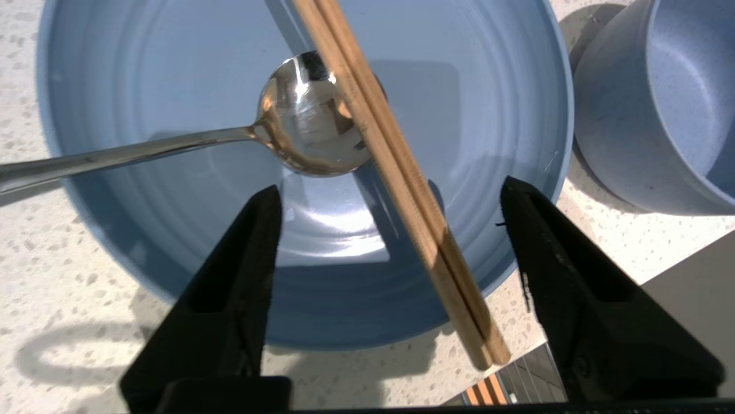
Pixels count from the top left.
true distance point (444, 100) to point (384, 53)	0.039 m.
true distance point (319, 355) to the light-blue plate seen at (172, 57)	0.144 m.
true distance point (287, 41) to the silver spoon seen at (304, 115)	0.037 m.
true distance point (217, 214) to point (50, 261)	0.065 m.
